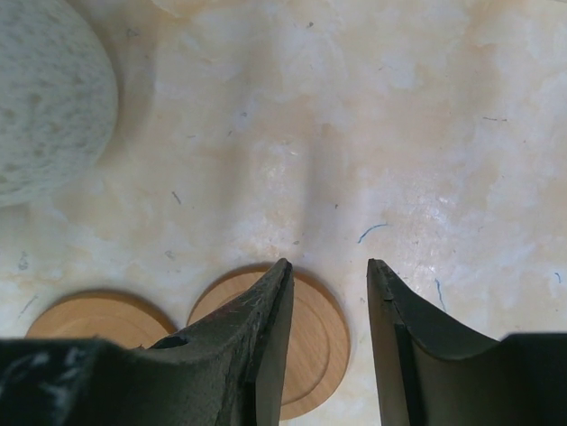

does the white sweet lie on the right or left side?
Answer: left
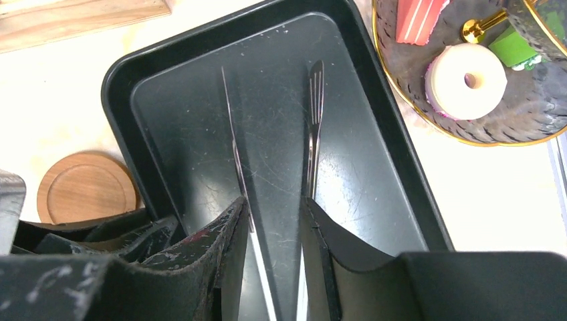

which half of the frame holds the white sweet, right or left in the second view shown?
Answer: right
